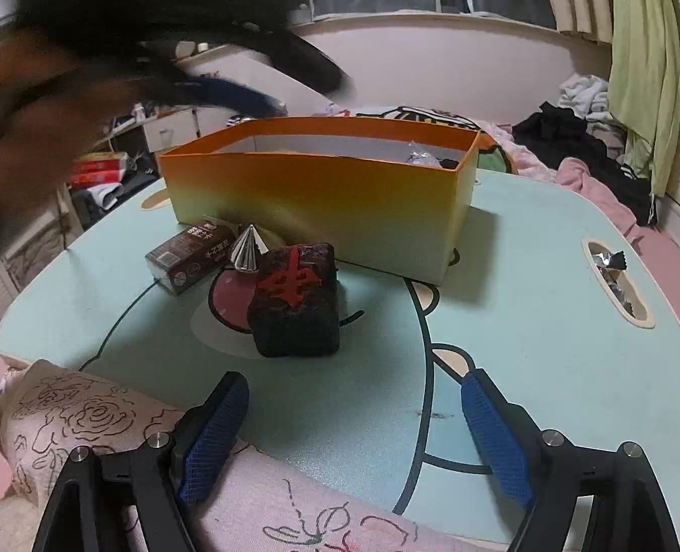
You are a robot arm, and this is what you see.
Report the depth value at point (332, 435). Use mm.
Around 107 mm
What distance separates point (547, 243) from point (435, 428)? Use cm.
Around 18.1 cm
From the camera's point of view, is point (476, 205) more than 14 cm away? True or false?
True
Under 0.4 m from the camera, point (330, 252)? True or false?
True
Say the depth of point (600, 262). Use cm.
Around 18.1 cm
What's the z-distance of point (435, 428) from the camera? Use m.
Around 0.104 m
